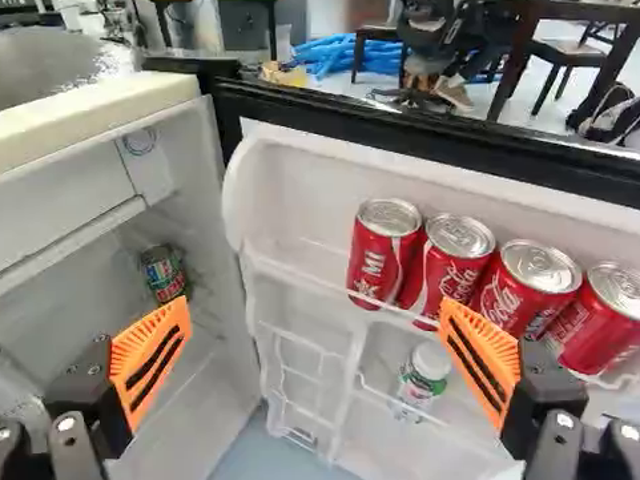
How long would a straight line from the fridge at (23, 205) to the point at (47, 363) be in m? No need to be exact. Answer: around 0.34 m
How long would a straight line from the small bottle at (422, 374) to the nearest-to-hinge can at (383, 254) be in m? No need to be exact. Answer: around 0.17 m
How long would a straight line from the dark can at (164, 271) to the point at (36, 237) be in m? No need to be exact. Answer: around 0.20 m
How long would a straight line from the point at (301, 146) to the point at (462, 275) be in m? No need to be exact. Answer: around 0.18 m
How long would a straight line from the point at (423, 75) to the point at (314, 32) be in m? No need to be exact. Answer: around 1.53 m
closer to camera: the nearest-to-hinge can at (383, 254) or the small bottle at (422, 374)? Answer: the nearest-to-hinge can
The fridge at (23, 205) and the dark can at (164, 271): which one is nearer to the camera? Answer: the fridge
